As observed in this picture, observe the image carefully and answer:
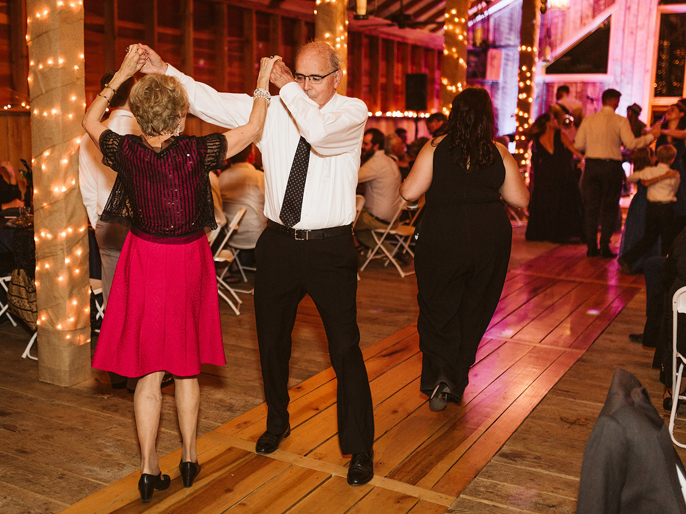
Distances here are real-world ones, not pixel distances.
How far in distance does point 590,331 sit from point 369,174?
256 cm

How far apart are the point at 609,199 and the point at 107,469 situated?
6.54 m

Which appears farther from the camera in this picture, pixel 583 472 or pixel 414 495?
pixel 414 495

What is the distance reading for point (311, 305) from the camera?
18.6 ft

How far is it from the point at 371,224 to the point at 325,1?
215 cm

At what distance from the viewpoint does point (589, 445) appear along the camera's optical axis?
1.41m

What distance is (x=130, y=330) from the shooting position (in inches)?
97.7

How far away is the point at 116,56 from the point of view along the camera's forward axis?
8.86m

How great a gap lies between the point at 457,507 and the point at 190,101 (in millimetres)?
1809

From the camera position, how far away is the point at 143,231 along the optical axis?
2.45 metres

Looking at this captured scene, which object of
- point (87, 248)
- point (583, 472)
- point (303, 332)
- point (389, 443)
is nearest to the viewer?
point (583, 472)

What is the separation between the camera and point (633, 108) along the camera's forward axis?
8525 mm

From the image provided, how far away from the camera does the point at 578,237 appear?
29.2 feet

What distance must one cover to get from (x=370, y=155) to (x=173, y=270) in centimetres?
593

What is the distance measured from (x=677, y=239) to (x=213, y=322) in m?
2.39

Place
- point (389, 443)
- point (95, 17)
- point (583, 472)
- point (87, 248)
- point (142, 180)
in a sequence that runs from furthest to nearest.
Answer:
point (95, 17)
point (87, 248)
point (389, 443)
point (142, 180)
point (583, 472)

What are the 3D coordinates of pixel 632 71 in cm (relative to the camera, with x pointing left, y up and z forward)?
(-586, 377, 1427)

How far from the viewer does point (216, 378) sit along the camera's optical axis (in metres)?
3.90

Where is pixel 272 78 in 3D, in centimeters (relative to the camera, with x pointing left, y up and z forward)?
(25, 63, 246)

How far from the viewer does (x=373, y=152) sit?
827 cm

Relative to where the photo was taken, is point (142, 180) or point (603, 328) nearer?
point (142, 180)

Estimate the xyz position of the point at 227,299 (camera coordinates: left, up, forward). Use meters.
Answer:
(0.87, -0.32, 5.28)
